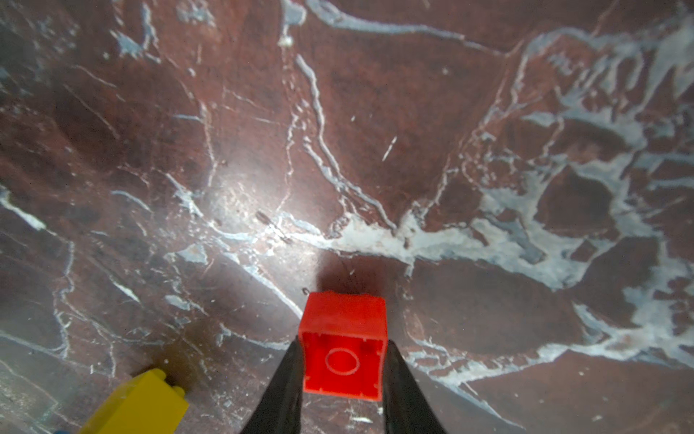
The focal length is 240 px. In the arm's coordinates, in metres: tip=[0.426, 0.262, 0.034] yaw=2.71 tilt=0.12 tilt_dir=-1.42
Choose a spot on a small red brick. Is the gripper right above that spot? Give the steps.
Small red brick: at (343, 353)
Where the gripper would land: (343, 351)
Error right in the image: about 0.000 m
Error up in the image: about 0.001 m
Image right, in the arm's axes = (cos(yaw), sin(yaw)) = (cos(2.71), sin(2.71)) = (-0.908, 0.418)
Image up, in the arm's axes = (-sin(yaw), cos(yaw)) = (-0.418, -0.908)
Move = error right * image right + error up * image up = 0.000 * (-0.908, 0.418) + 0.001 * (-0.418, -0.908) = (0.000, -0.001) m
New position = tip + move = (0.426, 0.262) + (0.000, -0.001) = (0.426, 0.261) m
Distance to move = sqrt(0.000^2 + (-0.001)^2) = 0.001 m
Lined up (within 0.02 m)? 0.001 < 0.02, so yes
